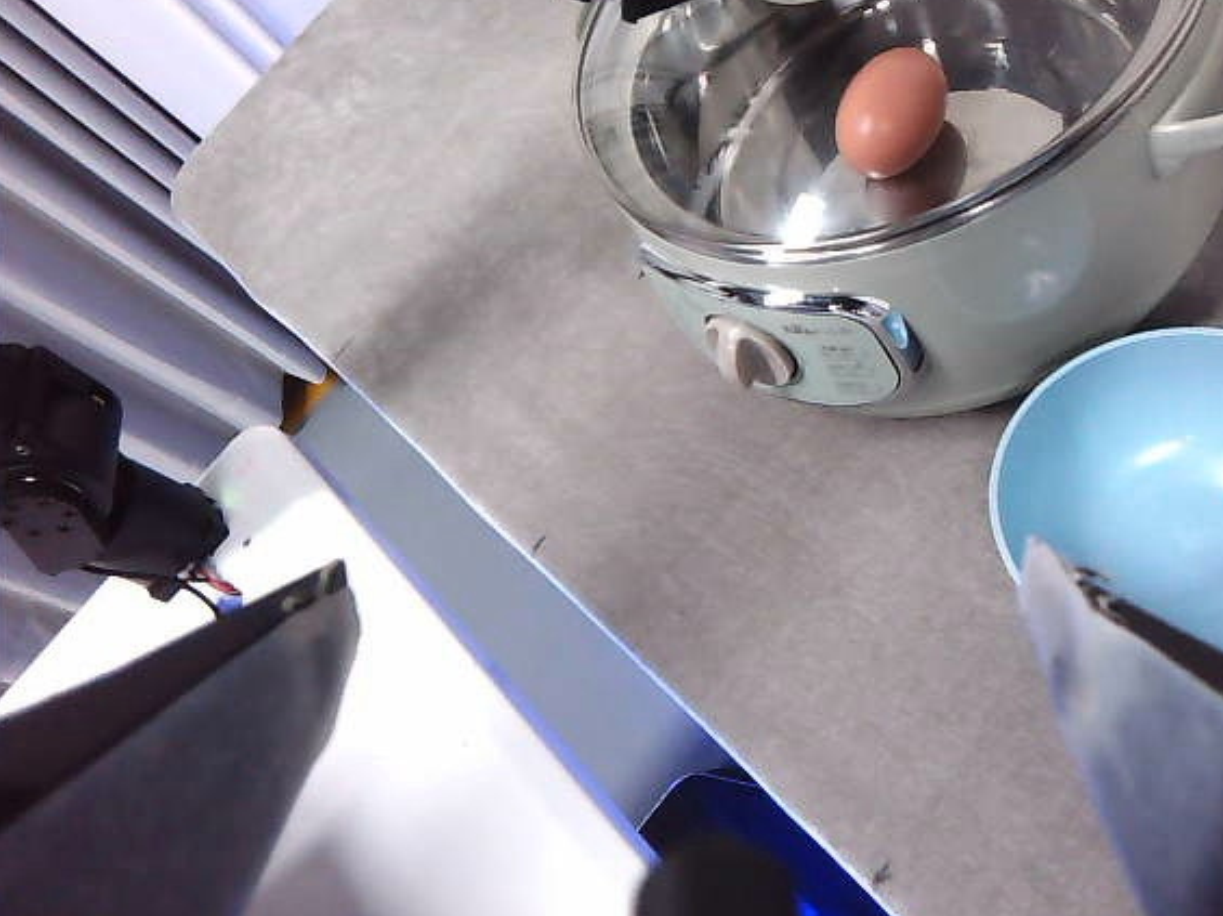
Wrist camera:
[request] Looking from the camera, where would a wedge on the brown egg at (890, 111) stop it from drifting sideways into the white platform, right or left?
[reply] Left.
[request] After a horizontal flip of the image, would the brown egg at (890, 111) sit on the right side of the white platform?
[reply] No.
[request] After rotating the image 180 degrees, would the white platform be shown higher than the brown egg at (890, 111)?
[reply] Yes.
